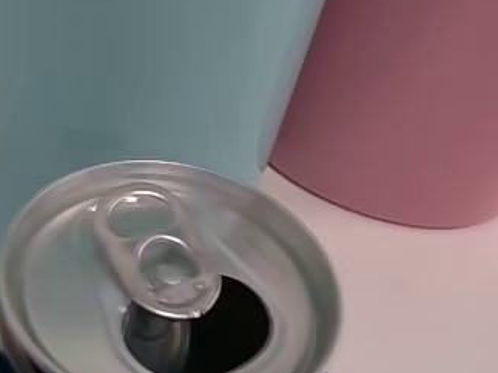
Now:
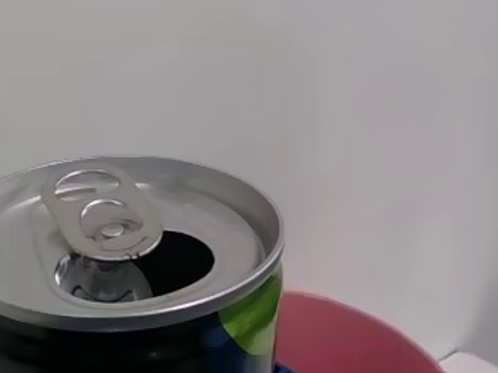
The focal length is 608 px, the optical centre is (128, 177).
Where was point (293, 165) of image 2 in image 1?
out of view
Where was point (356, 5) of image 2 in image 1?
out of view
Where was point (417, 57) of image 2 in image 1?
out of view
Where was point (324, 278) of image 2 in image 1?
out of view
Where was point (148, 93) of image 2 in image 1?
out of view
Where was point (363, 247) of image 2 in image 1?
out of view
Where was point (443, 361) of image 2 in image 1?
out of view
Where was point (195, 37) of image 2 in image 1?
out of view
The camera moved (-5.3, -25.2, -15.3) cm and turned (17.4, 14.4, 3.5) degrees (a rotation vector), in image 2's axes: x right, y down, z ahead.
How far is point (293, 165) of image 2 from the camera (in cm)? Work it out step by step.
Same point in image 1: out of view, so can't triangulate
Depth ≈ 46.6 cm
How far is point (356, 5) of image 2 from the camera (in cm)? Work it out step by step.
Same point in image 1: out of view, so can't triangulate
Depth ≈ 44.6 cm
